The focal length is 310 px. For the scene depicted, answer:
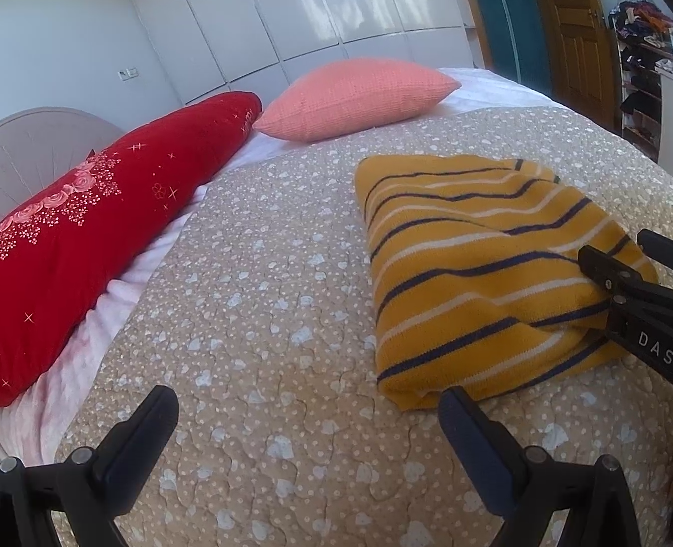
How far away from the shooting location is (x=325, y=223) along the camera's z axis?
0.357m

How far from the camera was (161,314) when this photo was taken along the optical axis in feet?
1.025

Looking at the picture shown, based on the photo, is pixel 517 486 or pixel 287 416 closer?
pixel 517 486

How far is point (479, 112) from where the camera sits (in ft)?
1.718

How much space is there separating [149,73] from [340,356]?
7.821 ft

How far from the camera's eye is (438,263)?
168mm

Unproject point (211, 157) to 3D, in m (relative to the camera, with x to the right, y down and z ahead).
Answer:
(-0.289, -0.280, 0.653)

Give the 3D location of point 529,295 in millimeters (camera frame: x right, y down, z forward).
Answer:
(108, 10, 147)

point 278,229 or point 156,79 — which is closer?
point 278,229

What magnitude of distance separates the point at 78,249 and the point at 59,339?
0.504 feet

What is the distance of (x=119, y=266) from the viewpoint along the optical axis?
428 mm

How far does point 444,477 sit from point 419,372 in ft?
0.207

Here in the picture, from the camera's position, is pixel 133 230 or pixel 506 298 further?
pixel 133 230

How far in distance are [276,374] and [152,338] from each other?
0.557 feet

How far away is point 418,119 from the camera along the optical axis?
0.568m

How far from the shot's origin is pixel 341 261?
0.970 ft

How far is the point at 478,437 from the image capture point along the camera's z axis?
7.5 cm

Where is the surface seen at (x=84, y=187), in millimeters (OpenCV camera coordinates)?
(-408, -154, 367)

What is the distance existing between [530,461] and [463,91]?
2.946 feet

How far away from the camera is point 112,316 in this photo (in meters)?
0.352

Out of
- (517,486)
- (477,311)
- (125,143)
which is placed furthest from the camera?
(125,143)

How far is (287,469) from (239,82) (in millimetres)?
2300

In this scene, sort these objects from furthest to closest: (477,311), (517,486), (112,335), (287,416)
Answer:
(112,335) > (287,416) > (477,311) > (517,486)
